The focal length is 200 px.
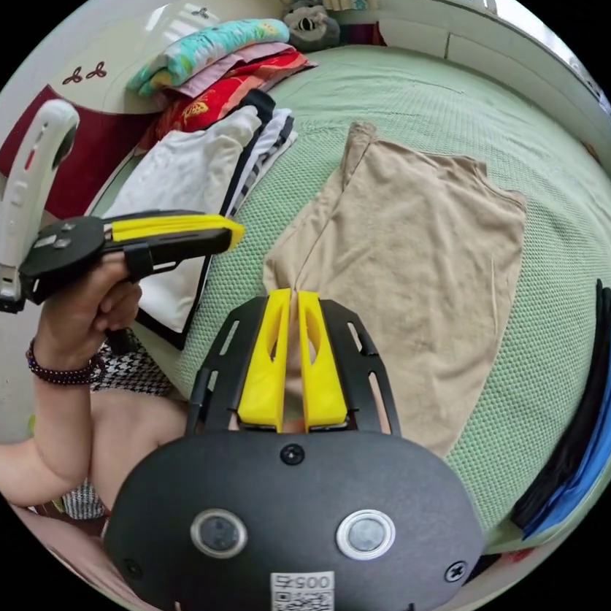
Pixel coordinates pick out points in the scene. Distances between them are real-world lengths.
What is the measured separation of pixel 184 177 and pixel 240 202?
11.9cm

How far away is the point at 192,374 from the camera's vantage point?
1.035 ft

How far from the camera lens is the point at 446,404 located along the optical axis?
0.670 feet

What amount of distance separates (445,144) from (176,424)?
826 millimetres

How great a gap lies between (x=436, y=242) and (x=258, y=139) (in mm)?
346

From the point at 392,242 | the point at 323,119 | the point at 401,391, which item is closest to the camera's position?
the point at 401,391

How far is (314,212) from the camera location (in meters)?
0.291

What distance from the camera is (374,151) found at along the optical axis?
0.876 feet

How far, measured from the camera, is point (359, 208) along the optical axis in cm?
26.9

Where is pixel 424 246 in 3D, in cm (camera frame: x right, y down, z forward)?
(15.9, -7.8, 23.9)

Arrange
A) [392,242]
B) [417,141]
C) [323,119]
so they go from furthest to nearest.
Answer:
[323,119]
[417,141]
[392,242]

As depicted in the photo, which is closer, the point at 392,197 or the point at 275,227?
the point at 392,197

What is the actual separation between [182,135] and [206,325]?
1.439 ft

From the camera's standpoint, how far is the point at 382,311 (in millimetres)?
243

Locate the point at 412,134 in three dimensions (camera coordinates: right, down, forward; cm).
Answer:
(22.9, -35.7, 30.4)

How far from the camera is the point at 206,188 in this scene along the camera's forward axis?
0.816 ft

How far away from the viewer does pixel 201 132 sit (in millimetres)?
299

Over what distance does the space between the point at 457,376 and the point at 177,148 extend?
25.39 inches

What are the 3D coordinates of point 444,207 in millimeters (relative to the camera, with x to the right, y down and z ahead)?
(203, -140, 237)

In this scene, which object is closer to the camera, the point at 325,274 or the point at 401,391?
the point at 401,391

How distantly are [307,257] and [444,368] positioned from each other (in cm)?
22.7

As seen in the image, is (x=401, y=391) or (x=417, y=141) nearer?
(x=401, y=391)

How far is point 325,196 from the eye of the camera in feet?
0.962
